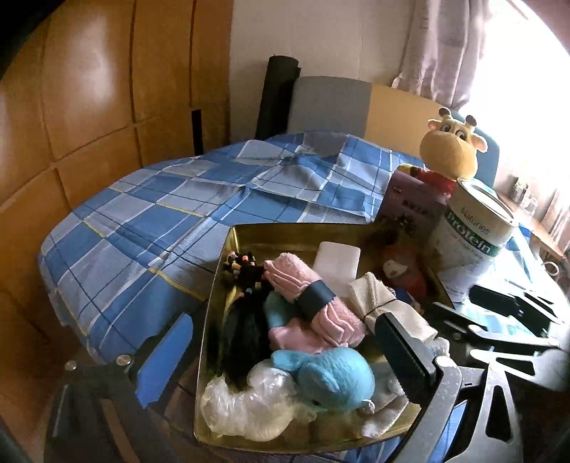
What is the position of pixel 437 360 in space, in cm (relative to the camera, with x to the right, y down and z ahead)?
(6.2, 4.5, 6.3)

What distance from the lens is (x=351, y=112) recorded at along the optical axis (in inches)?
32.89

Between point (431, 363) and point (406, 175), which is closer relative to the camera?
point (431, 363)

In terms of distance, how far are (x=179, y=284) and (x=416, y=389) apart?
30.1 centimetres

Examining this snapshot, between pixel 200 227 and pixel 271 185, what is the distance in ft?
0.707

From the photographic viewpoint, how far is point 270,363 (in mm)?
172

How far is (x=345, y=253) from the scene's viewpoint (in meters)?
0.293

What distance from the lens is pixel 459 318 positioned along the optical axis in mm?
104

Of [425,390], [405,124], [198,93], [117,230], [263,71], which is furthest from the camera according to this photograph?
[263,71]

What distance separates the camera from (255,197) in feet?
1.531

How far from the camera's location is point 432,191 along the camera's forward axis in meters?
0.296

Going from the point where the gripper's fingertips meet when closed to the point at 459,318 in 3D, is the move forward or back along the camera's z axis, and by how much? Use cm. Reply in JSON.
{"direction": "back", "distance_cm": 2.7}

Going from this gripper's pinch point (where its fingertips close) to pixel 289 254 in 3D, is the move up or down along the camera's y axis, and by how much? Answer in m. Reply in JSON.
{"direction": "up", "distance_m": 0.029}

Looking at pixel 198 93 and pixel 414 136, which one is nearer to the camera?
pixel 414 136

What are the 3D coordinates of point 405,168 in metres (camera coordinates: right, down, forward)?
(0.241, -0.158, 0.364)

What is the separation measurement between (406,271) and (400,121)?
876 millimetres

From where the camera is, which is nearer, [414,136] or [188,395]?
[188,395]

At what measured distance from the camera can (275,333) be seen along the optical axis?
0.202 meters

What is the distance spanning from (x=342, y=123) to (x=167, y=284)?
96.6 centimetres

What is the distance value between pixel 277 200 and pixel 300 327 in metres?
0.313

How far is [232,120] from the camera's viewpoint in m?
1.279

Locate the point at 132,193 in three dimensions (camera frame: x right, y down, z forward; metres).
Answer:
(-0.430, -0.158, 0.504)

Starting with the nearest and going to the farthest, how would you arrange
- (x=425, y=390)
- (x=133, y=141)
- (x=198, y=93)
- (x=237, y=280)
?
1. (x=425, y=390)
2. (x=237, y=280)
3. (x=133, y=141)
4. (x=198, y=93)

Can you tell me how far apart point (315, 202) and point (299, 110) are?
0.728 meters

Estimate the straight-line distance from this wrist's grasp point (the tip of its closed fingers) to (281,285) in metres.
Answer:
0.096

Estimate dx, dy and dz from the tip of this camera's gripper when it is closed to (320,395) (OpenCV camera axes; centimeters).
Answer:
(2.9, 7.8, 0.8)

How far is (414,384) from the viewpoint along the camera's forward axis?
0.210 ft
